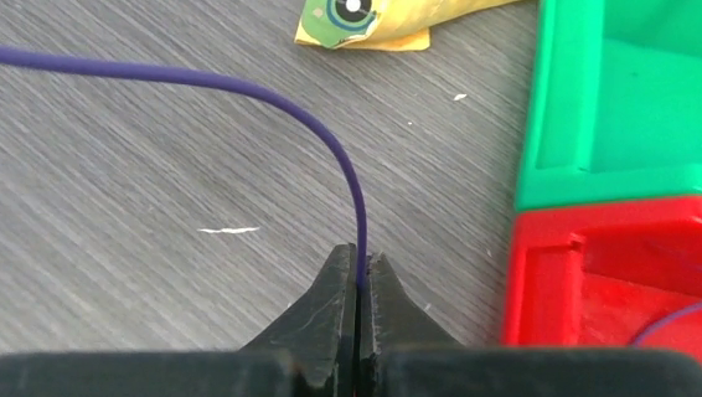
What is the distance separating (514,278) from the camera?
7.79 inches

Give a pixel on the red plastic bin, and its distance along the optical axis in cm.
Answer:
(645, 231), 16.9 cm

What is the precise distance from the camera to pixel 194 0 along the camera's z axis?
10.60 inches

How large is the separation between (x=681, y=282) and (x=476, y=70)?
0.130 m

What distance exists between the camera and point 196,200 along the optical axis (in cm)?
23.8

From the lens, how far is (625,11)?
0.797ft

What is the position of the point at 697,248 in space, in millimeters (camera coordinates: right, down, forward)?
(115, 17, 172)

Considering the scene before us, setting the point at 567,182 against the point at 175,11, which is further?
the point at 175,11

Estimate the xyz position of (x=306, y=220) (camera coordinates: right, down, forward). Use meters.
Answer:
(-0.019, 0.009, 0.236)

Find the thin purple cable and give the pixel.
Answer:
(161, 73)

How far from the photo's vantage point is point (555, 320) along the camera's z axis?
0.180 meters

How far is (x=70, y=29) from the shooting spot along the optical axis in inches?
10.36

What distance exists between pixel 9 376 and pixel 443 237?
0.209 m

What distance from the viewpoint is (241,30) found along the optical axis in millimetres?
264

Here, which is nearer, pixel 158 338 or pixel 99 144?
pixel 158 338

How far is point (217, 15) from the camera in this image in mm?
267

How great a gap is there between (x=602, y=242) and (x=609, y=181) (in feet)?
0.073

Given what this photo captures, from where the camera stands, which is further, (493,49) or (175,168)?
(493,49)
